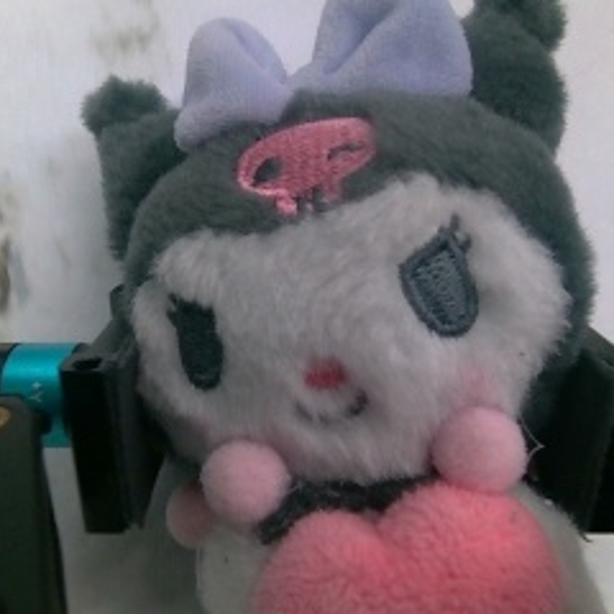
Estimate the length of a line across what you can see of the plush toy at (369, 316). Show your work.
True span ≈ 6.2 cm
Edge pixels: (140, 344), (592, 290)
Apparent span = sqrt((592 - 140)^2 + (344 - 290)^2) = 455 px
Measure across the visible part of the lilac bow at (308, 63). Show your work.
True span ≈ 4.0 cm
Edge pixels: (187, 88), (461, 33)
Apparent span = sqrt((461 - 187)^2 + (88 - 33)^2) = 279 px
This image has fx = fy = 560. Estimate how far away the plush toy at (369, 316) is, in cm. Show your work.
Depth = focal length * true span / apparent span = 560 * 6.2 / 455 = 7.6 cm
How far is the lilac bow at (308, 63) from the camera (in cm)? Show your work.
Depth = focal length * true span / apparent span = 560 * 4.0 / 279 = 8.0 cm
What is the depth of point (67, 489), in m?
0.091
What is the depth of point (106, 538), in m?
0.101
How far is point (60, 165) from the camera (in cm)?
12.9
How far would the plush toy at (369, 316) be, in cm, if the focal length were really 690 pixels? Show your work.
Depth = focal length * true span / apparent span = 690 * 6.2 / 455 = 9.4 cm
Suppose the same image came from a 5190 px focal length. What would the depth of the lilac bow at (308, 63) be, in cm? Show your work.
Depth = focal length * true span / apparent span = 5190 * 4.0 / 279 = 74.4 cm
